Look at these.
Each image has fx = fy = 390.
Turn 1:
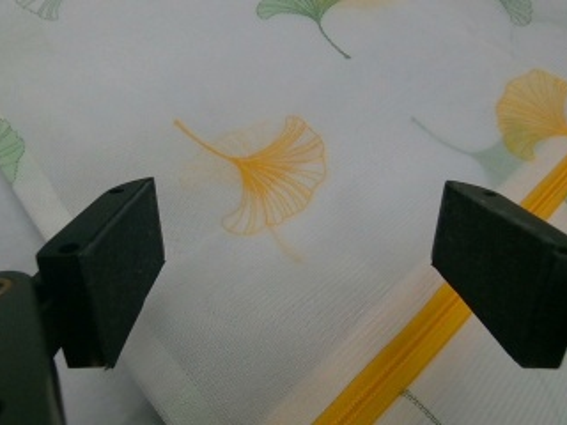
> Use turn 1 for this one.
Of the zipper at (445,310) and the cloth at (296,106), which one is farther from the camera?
the cloth
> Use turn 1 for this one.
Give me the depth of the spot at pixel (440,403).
11.0 cm
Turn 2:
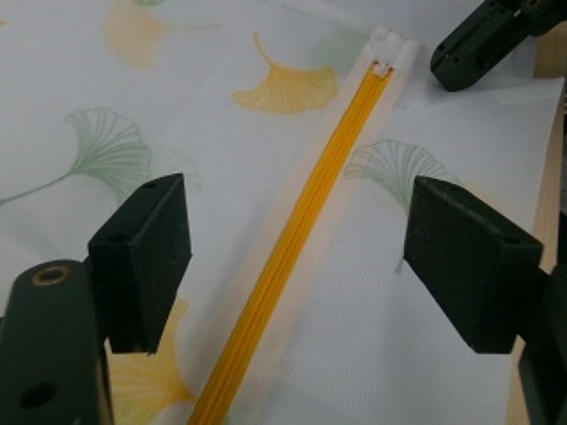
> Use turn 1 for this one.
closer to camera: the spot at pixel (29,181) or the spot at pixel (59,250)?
the spot at pixel (59,250)
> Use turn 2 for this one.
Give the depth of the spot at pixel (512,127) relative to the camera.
20.6 cm
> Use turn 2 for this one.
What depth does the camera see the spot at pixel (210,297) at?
14.2 cm
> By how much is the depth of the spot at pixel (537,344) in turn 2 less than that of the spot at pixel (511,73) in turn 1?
11.4 cm
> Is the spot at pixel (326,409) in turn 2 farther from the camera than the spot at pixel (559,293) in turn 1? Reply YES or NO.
YES
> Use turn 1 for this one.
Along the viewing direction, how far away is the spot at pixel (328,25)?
18.8 cm
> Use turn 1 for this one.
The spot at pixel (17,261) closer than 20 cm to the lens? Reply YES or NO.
YES
